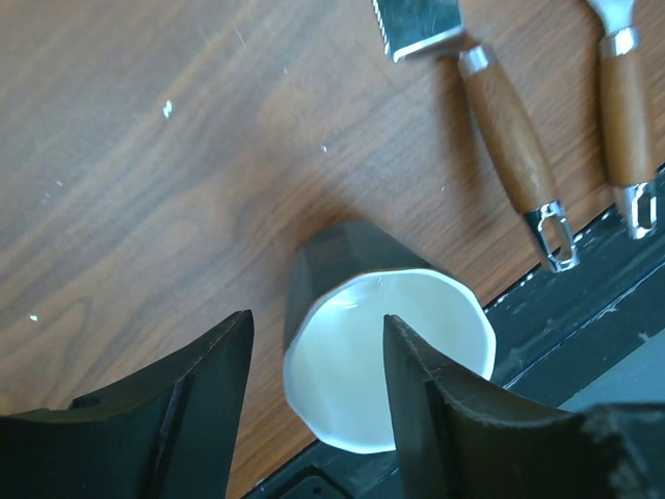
Range to the surface at <90, 55>, in inches? Just the number.

8.1

Distance of the surface at <195, 426> from the lens, in inches? Just the number.

3.4

The surface at <342, 420> and the surface at <339, 316>: which one is nearer to the camera?

surface at <342, 420>

